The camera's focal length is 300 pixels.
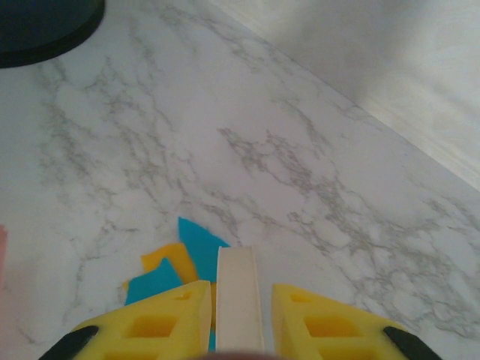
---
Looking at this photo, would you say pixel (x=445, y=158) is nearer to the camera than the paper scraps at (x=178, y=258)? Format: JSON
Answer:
{"result": false}
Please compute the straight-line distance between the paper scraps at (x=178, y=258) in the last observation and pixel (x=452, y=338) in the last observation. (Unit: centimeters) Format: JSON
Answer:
{"result_cm": 26.2}
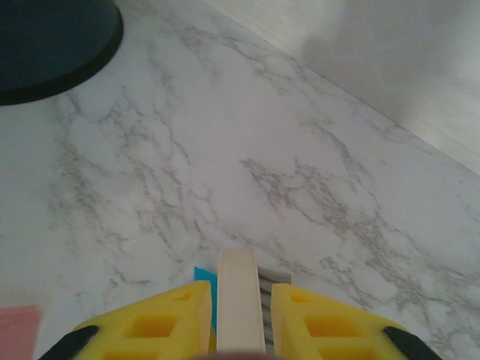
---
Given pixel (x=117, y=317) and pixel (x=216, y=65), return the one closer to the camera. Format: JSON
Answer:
{"result": "pixel (x=117, y=317)"}
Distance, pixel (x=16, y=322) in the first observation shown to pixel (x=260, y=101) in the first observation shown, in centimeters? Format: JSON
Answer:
{"result_cm": 30.5}
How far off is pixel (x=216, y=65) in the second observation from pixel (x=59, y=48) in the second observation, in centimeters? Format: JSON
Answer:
{"result_cm": 16.2}
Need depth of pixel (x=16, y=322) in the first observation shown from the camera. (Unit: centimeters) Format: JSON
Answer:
{"result_cm": 20.3}
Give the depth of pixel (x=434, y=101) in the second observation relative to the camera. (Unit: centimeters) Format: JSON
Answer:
{"result_cm": 30.1}
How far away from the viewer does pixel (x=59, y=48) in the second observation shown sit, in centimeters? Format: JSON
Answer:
{"result_cm": 27.3}
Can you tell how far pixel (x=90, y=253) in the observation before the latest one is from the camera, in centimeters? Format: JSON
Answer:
{"result_cm": 23.4}
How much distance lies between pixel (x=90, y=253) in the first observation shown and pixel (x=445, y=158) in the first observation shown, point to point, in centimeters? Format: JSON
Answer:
{"result_cm": 41.1}
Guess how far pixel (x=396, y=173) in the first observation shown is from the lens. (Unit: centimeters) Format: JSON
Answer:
{"result_cm": 35.1}
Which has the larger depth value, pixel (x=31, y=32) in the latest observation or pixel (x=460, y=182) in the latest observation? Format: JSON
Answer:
{"result": "pixel (x=460, y=182) in the latest observation"}
